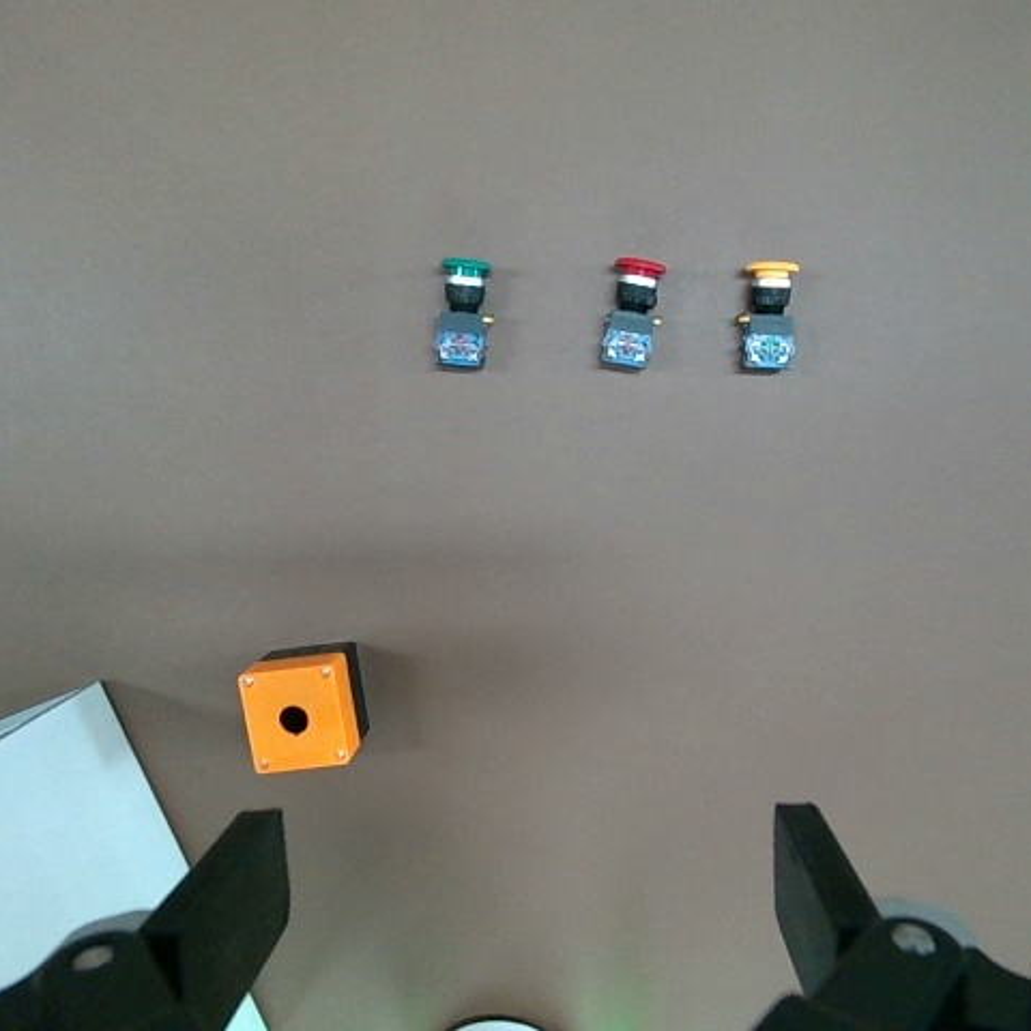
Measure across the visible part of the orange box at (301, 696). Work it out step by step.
Actual size ~ 8.9 cm
Edges: (294, 650), (314, 767)
Size in the image = sqrt((314 - 294)**2 + (767 - 650)**2) = 119 px
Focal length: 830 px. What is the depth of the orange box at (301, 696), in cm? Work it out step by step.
Depth = focal length * actual size / size in the image = 830 * 8.9 / 119 = 62.1 cm
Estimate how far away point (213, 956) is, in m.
0.120
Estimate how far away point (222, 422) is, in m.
0.643
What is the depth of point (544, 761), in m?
0.680
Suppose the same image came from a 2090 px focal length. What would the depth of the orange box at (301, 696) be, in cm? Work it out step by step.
Depth = focal length * actual size / size in the image = 2090 * 8.9 / 119 = 156.3 cm
